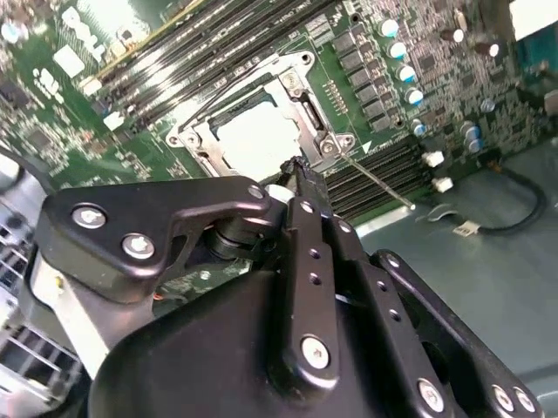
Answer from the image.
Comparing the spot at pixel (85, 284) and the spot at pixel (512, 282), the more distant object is the spot at pixel (512, 282).
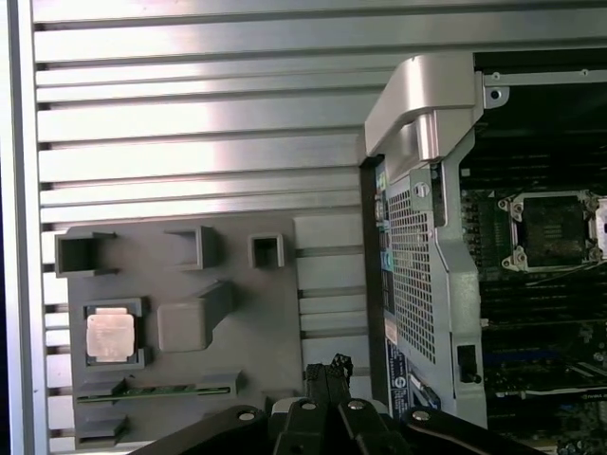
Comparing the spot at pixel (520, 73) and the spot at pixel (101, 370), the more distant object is the spot at pixel (101, 370).
